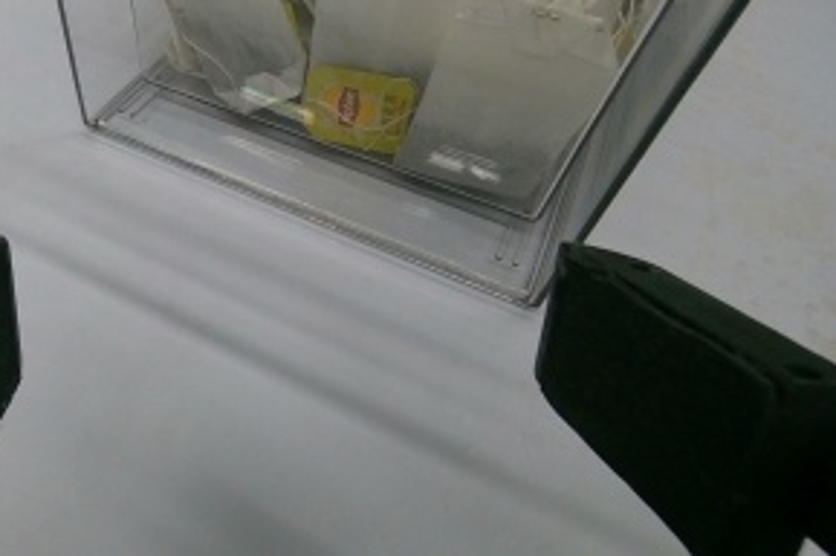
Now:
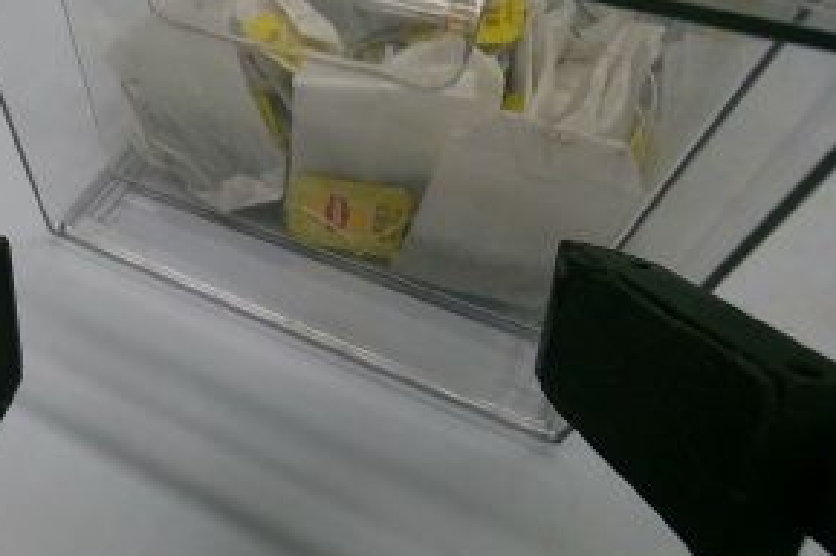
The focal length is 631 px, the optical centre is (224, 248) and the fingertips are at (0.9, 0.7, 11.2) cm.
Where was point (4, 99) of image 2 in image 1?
[61, 0]
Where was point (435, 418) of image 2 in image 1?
[427, 286]
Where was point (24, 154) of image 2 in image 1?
[72, 52]
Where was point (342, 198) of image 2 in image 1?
[354, 90]
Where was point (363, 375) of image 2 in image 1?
[364, 250]
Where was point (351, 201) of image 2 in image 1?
[362, 93]
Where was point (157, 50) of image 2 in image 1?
out of view
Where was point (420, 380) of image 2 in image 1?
[417, 256]
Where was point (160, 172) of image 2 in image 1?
[188, 79]
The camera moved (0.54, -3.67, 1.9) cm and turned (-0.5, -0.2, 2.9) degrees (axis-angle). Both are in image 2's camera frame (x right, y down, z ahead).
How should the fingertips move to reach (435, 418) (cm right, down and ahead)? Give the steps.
Match in image 1: (427, 286)
Lens distortion: small
Without the rotation = (427, 286) rotated by (0.5, 0.2, -2.9) degrees = (431, 270)
Shift in y = 270 - 418 = -148 px
Pixels from centre = 270 - 248 = 22 px
Depth = (focal length × move down - pixels from centre × move ahead) / shift = (631 × (-3.67) - 22 × 1.9) / (-148) = (-2315.77 - 41.8) / (-148) = -2357.57 / (-148) = 15.9 cm
Right of the camera = (x - centre x) × depth / focal length = (435 - 224) × 15.9 / 631 = 5.3 cm
Down from the camera = (y - centre y) × depth / focal length = (418 - 248) × 15.9 / 631 = 4.3 cm
From the fingertips = (right, down, depth) - fingertips = (5.3, 4.3, 15.9) - (0.9, 0.7, 11.2) = (4.4, 3.6, 4.7) cm
Between the fingers? no
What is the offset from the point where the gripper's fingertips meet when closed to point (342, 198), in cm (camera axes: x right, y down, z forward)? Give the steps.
Match in image 1: (354, 90)
Lens distortion: small
Without the rotation = (354, 90) rotated by (0.5, 0.2, -2.9) degrees = (348, 78)
Shift in y = 78 - 198 = -120 px
Pixels from centre = 78 - 248 = -170 px
Depth = (focal length × move down - pixels from centre × move ahead) / shift = (631 × (-3.67) - (-170) × 1.9) / (-120) = (-2315.77 - (-323)) / (-120) = -1992.77 / (-120) = 16.6 cm
Right of the camera = (x - centre x) × depth / focal length = (342 - 224) × 16.6 / 631 = 3.1 cm
Down from the camera = (y - centre y) × depth / focal length = (198 - 248) × 16.6 / 631 = -1.3 cm
From the fingertips = (right, down, depth) - fingertips = (3.1, -1.3, 16.6) - (0.9, 0.7, 11.2) = (2.2, -2.0, 5.4) cm
Between the fingers? no
